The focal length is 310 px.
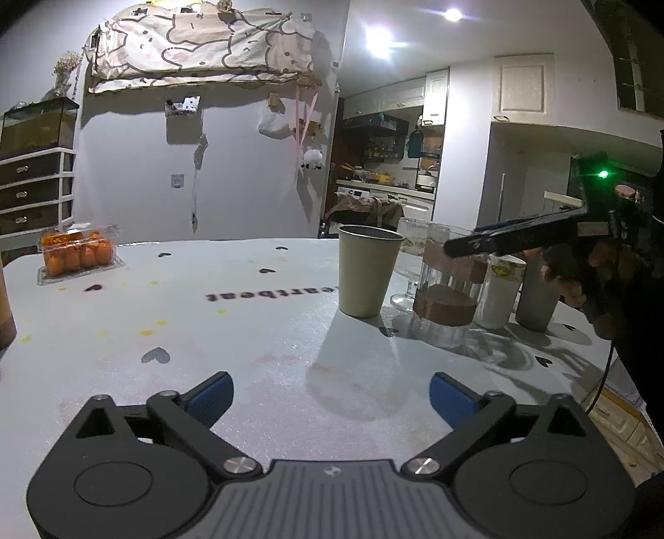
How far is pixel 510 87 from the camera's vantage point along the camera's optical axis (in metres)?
1.437

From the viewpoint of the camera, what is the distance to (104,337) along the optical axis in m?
0.254

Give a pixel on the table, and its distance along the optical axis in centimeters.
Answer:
[249, 332], 31.2 centimeters

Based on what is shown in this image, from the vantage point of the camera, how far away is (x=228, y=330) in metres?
0.310

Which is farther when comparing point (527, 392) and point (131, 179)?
point (131, 179)

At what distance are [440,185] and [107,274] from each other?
7.097 ft

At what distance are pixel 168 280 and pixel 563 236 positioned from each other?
1.612ft

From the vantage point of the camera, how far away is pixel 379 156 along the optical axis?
3505 millimetres

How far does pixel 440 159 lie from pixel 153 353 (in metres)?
2.293

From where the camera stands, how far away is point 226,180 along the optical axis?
1215mm

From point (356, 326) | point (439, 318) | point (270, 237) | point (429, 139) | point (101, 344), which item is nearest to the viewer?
point (101, 344)

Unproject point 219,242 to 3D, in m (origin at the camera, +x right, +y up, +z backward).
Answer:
(-0.257, 0.066, -0.677)

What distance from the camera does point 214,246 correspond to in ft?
2.099

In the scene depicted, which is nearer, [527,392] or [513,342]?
[527,392]

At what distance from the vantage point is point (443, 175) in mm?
2094

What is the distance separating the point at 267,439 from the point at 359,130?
361.9 centimetres

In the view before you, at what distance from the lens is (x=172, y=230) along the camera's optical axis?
1.171m

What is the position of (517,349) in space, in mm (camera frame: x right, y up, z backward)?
(238, -96, -336)
